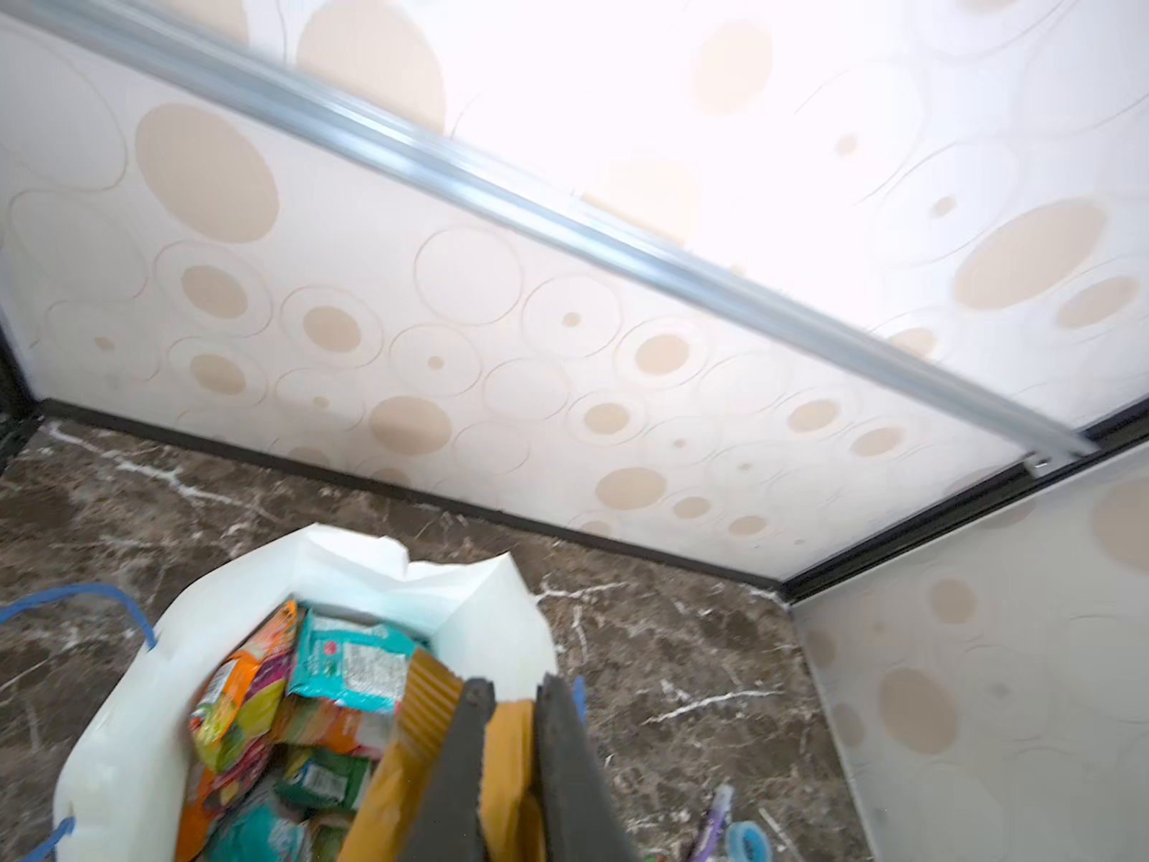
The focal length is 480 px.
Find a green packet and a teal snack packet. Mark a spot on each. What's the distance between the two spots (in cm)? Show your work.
Green packet: at (327, 779), depth ≈ 40.8 cm
Teal snack packet: at (351, 659), depth ≈ 41.8 cm
Gap across the image ≈ 9.3 cm
Depth gap = 41.8 - 40.8 = 1.0 cm
Total distance = √(gap across the image² + depth gap²) = √(9.3² + 1.0²) = 9.4 cm
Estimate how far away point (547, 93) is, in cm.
34.5
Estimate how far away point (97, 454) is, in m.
0.54
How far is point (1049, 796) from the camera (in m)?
0.57
